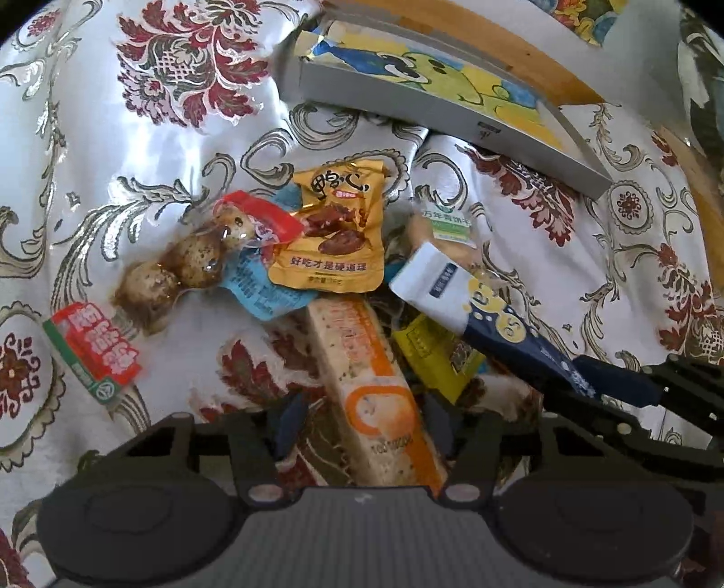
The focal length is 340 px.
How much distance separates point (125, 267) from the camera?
141mm

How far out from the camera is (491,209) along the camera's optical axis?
0.823 ft

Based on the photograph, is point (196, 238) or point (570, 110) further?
point (570, 110)

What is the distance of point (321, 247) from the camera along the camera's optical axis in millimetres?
181

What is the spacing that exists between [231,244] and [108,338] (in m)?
0.079

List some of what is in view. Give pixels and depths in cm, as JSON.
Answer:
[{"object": "green-labelled biscuit pack", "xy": [446, 224], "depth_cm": 19.0}, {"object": "floral cloth", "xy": [136, 136], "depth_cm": 14.8}, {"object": "blue packet", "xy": [263, 290], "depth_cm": 17.0}, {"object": "small red packet", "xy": [93, 351], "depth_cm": 11.0}, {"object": "orange-and-white bar", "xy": [371, 385], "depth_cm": 15.0}, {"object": "orange pouch", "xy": [337, 231], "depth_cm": 18.7}]

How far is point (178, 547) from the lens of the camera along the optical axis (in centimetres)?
3.9

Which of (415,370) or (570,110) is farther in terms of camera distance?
(570,110)

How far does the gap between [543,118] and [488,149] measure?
248 mm

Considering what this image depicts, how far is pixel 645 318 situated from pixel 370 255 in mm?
308

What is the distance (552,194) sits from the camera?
279 mm

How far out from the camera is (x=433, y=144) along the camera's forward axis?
0.257 meters

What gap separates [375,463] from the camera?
0.419 feet

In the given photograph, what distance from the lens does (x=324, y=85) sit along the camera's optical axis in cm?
22.5

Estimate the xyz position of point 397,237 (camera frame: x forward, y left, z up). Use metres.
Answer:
(0.196, -0.020, 0.046)

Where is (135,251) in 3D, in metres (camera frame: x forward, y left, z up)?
(0.145, 0.122, 0.033)

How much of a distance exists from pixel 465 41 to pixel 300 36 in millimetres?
327
